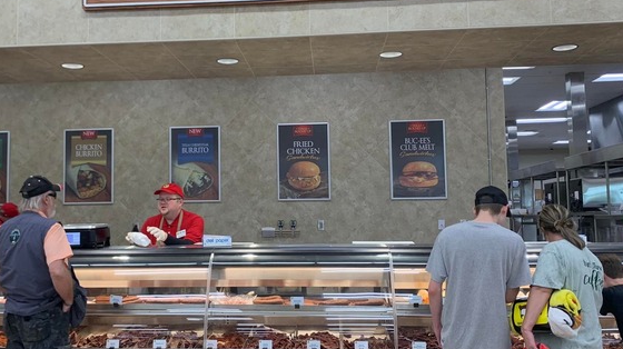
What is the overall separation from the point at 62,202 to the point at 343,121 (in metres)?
3.13

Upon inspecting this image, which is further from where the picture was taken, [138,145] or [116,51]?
[138,145]

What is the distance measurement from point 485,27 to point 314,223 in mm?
2641

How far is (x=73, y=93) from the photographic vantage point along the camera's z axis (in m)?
6.50

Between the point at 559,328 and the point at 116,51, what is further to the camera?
the point at 116,51

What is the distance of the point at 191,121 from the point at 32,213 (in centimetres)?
347

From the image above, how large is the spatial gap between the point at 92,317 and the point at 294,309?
126 centimetres

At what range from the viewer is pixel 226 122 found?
6456mm

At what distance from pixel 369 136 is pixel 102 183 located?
9.51 ft

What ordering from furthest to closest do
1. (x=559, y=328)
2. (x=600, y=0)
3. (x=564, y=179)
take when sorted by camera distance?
(x=564, y=179) → (x=600, y=0) → (x=559, y=328)

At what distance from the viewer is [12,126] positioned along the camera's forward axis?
21.4 ft

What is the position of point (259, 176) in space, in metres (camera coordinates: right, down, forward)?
(-0.55, 0.02, 6.44)

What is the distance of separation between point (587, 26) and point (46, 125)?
534 cm

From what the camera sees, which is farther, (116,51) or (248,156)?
(248,156)

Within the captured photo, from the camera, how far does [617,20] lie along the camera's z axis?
15.6ft

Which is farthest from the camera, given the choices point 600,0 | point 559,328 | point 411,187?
point 411,187

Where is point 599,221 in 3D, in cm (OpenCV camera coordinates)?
(389, 64, 863)

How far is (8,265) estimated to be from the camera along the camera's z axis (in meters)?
3.04

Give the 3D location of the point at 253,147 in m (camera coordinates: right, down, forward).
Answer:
(-0.62, -0.29, 6.45)

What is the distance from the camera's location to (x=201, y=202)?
253 inches

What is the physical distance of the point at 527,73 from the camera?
869 centimetres

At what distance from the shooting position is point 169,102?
649 centimetres

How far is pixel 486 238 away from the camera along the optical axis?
119 inches
